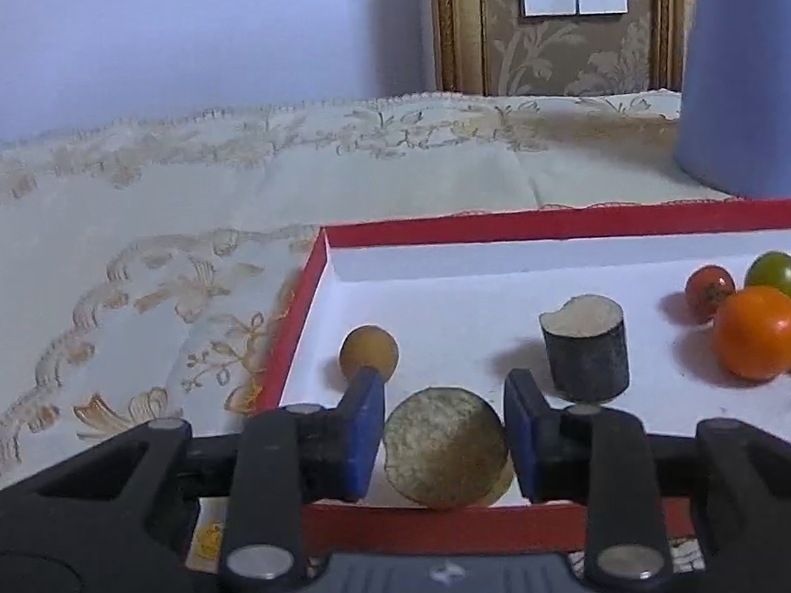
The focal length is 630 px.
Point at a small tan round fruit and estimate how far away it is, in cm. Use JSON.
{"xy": [368, 347], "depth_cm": 25.9}
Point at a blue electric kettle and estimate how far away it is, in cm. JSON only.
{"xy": [777, 102], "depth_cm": 38.7}
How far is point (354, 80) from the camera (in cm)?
95.9
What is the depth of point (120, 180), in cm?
50.8
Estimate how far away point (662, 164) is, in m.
0.48
